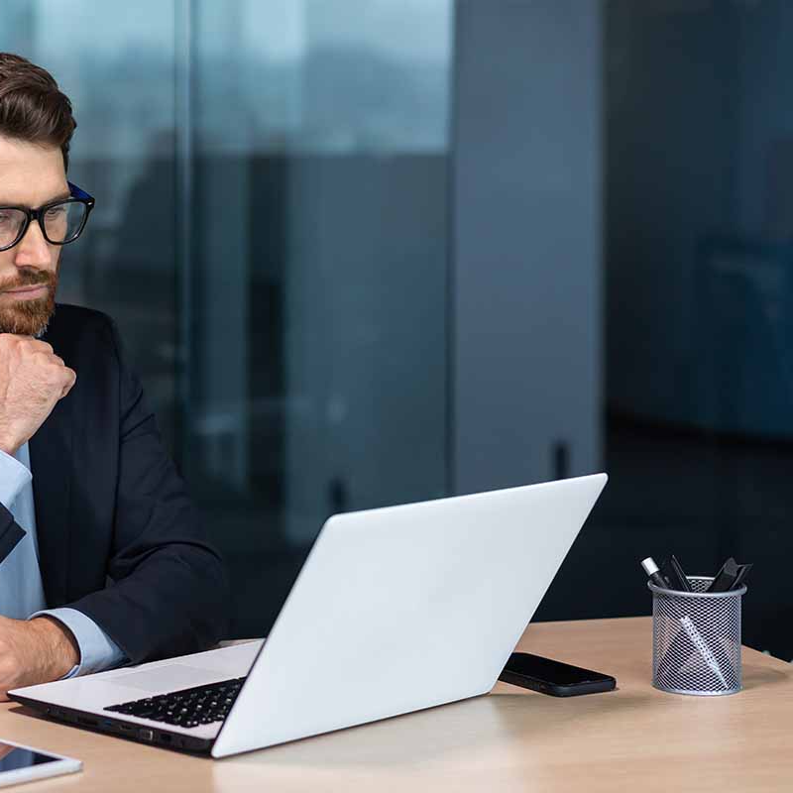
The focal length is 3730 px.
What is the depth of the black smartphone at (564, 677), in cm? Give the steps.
Edges: (506, 661), (613, 691)
Real span across the view: about 10.5 cm
Span in pixels = sqrt((613 - 506)^2 + (691 - 661)^2) = 111 px
Distance = focal length * real span / span in pixels = 3730 * 10.5 / 111 = 352.8 cm
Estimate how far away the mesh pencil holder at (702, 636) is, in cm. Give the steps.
Edges: (696, 576), (696, 695)
Real span across the view: about 11.3 cm
Span in pixels = 695 - 576 = 119 px
Distance = focal length * real span / span in pixels = 3730 * 11.3 / 119 = 354.2 cm
